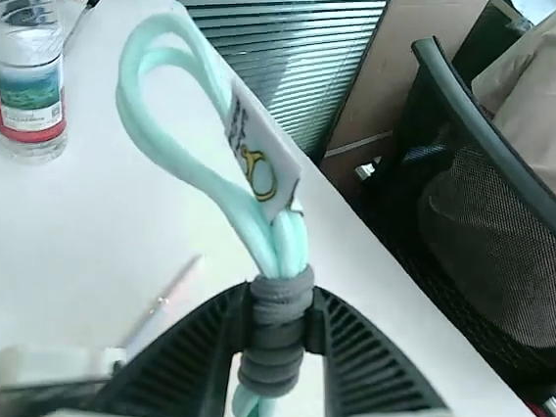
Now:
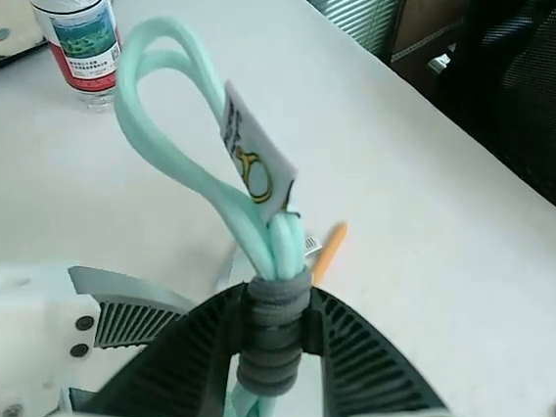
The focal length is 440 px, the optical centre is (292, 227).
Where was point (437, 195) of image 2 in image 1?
[351, 296]
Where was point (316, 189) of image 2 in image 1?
[238, 275]
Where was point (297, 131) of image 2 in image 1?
hidden
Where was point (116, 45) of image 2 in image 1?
[59, 104]
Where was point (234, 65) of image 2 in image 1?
[176, 140]
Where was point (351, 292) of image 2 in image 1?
hidden
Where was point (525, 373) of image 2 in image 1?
out of view
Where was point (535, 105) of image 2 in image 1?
[443, 225]
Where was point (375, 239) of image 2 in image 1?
hidden
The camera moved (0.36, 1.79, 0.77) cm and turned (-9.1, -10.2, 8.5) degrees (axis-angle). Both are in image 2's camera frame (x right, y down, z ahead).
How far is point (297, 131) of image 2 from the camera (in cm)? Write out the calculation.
In image 1: hidden, so can't triangulate
Depth by eye ≈ 48.9 cm
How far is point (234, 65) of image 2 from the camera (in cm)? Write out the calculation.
In image 1: (176, 140)
Lens distortion: small
Without the rotation = (176, 140) rotated by (9.1, 10.2, -8.5) degrees = (237, 82)
Disparity in y = 82 - 65 = 17 px
Pixels from centre = 82 - 227 = -145 px
Depth = (focal length · move down - pixels from centre · move ahead) / disparity = (440 · 1.79 - (-145) · 0.77) / 17 = (787.6 - (-111.65)) / 17 = 899.25 / 17 = 52.9 cm
